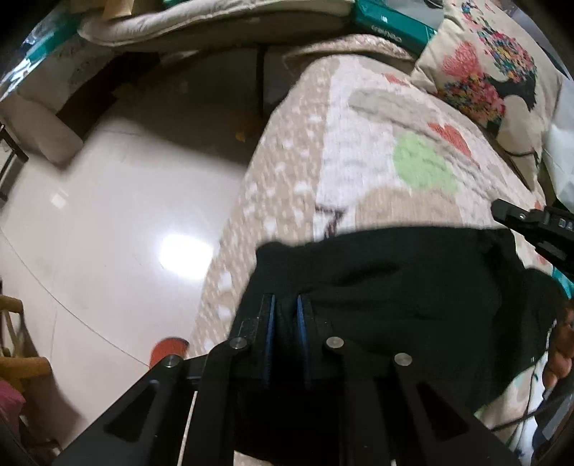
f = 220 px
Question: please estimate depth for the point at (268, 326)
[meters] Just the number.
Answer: 0.090

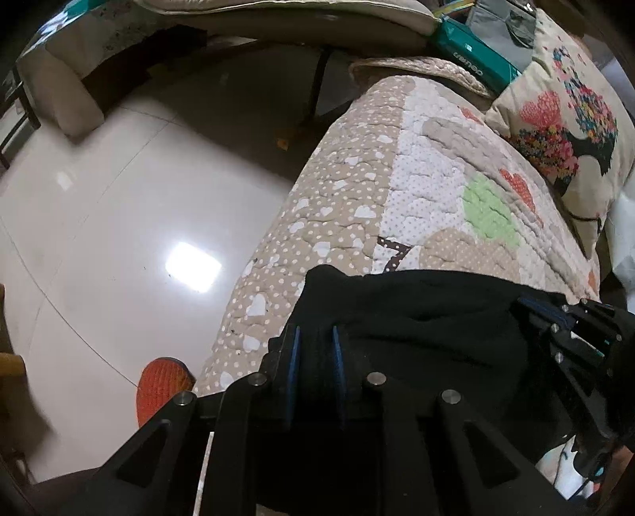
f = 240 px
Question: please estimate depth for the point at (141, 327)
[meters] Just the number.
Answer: 0.384

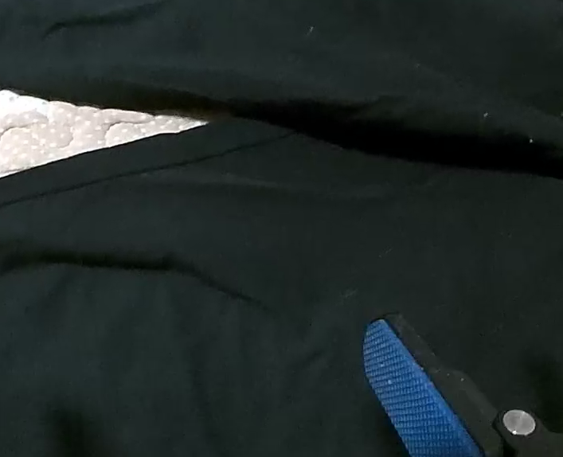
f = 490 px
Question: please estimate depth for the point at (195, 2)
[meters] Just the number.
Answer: 0.226

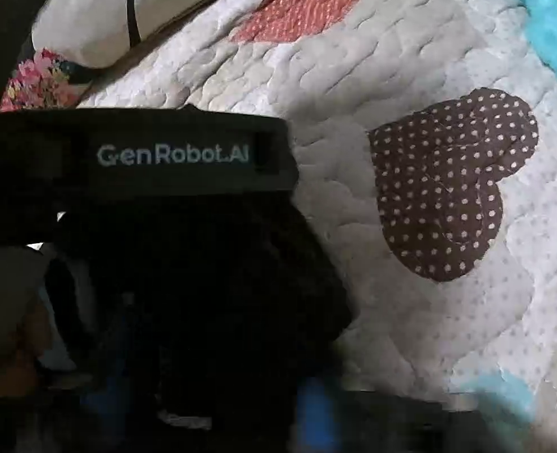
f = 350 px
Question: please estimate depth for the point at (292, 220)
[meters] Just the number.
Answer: 0.133

